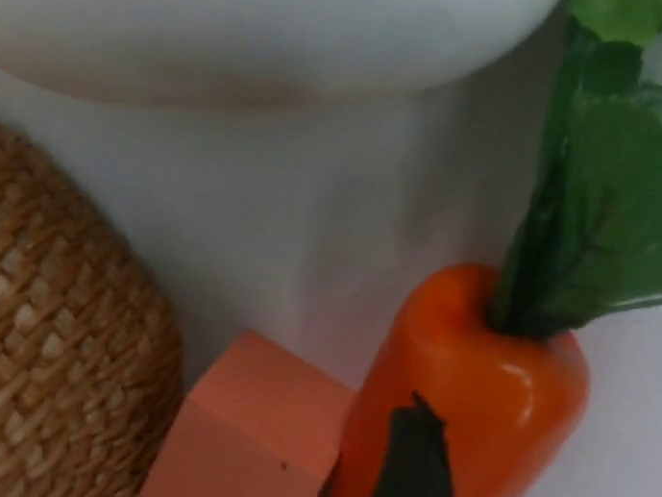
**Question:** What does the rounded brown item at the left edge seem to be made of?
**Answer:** Woven straw or wicker

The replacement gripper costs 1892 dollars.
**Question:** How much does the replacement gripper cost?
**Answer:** 1892 dollars

**Question:** Identify the one closer to the camera: the point at 526,459 or the point at 137,454.
**Answer:** It looks like the point at 526,459 is nearer.

**Question:** Would the salmon cube at 241,455 be more than 9 inches from the camera in this shot? True or false?
**Answer:** false

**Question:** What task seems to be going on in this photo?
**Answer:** Unclear; perhaps picking up objects

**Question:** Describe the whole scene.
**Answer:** A close-up view shows a shiny orange toy-like carrot with green leaves beside a salmon-coloured block on a pale surface. A brown woven object is at the left, and a smooth, rounded white object extends across the top. The image is somewhat blurry and dimly lit.

